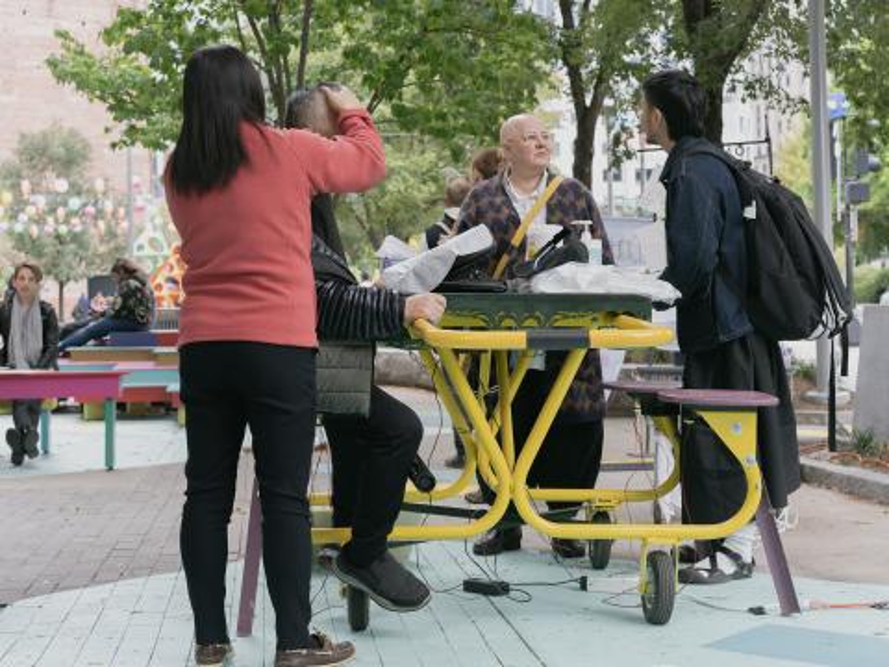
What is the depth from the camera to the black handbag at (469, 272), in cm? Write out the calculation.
Opposite edges: (433, 290), (494, 248)
True span across the line of sight ≈ 25.2 cm
Span in the image = √((494 − 433)² + (290 − 248)²) = 74 px
Focal length ≈ 1560 px
Depth = focal length × true span / span in the image = 1560 × 25.2 / 74 = 531.2 cm
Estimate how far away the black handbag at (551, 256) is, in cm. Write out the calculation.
Opposite edges: (514, 272), (588, 250)
True span across the line of sight ≈ 26.6 cm
Span in the image = √((588 − 514)² + (272 − 250)²) = 77 px
Depth = focal length × true span / span in the image = 1560 × 26.6 / 77 = 538.9 cm
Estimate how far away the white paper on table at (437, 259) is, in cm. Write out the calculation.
Opposite edges: (379, 256), (493, 240)
True span across the line of sight ≈ 38.0 cm
Span in the image = √((493 − 379)² + (256 − 240)²) = 115 px
Depth = focal length × true span / span in the image = 1560 × 38.0 / 115 = 515.5 cm
